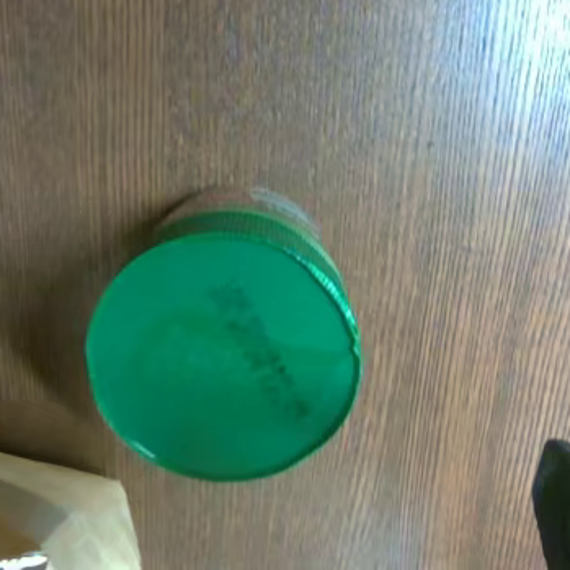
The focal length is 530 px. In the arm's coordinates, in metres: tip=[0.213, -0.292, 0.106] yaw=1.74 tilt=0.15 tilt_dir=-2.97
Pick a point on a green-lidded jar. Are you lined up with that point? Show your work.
Green-lidded jar: at (224, 342)
Going straight down, the gripper lands at: (265, 380)
Gap right in the picture ~ -0.009 m
Gap up in the picture ~ 0.010 m
Picture right, in the arm's axes = (cos(yaw), sin(yaw)) = (cos(1.74), sin(1.74)) = (-0.168, 0.986)
Picture up, in the arm's axes = (-sin(yaw), cos(yaw)) = (-0.986, -0.168)
Move = gap right * picture right + gap up * picture up = -0.009 * (-0.168, 0.986) + 0.010 * (-0.986, -0.168) = (-0.008, -0.011) m
Goal = tip + move = (0.213, -0.292) + (-0.008, -0.011) = (0.205, -0.303) m
Length of the move = sqrt((-0.008)**2 + (-0.011)**2) = 0.014 m
Lined up (within 0.02 m)? 0.014 < 0.02, so yes
